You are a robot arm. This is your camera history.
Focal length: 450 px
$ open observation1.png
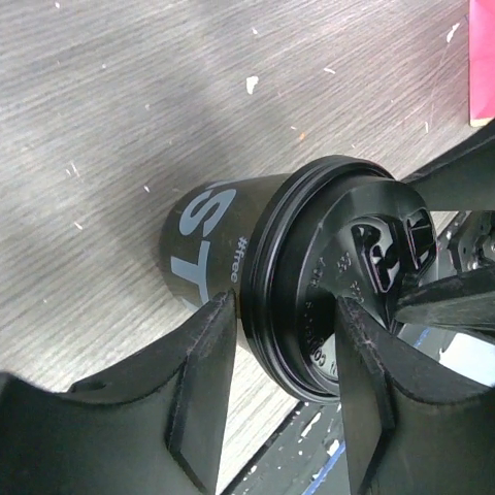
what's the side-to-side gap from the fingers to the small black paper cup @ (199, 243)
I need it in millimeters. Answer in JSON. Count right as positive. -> {"right_mm": -34}
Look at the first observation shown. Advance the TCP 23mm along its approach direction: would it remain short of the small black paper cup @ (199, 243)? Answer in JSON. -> {"estimate": true}
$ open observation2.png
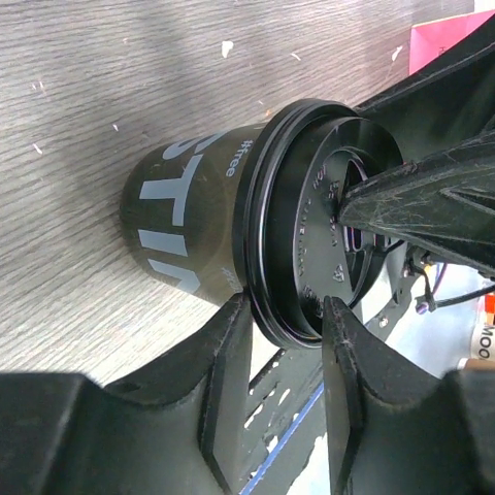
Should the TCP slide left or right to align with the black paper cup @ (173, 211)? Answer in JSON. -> {"estimate": "left"}
